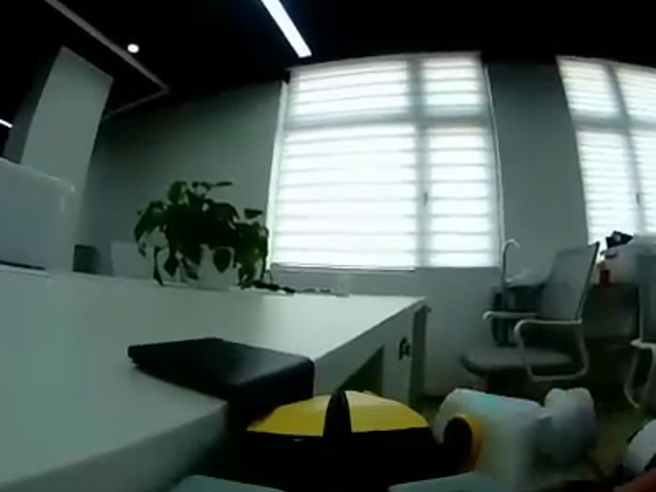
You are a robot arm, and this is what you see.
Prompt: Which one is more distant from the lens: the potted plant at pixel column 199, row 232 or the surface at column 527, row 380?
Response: Looks like the surface at column 527, row 380.

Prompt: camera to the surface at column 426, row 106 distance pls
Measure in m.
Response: Approximately 2.44 m.

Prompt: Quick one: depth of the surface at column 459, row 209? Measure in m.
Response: The camera is 2.27 m from the surface at column 459, row 209.

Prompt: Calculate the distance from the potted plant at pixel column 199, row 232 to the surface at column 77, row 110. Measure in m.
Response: Best guess: 2.64 m.

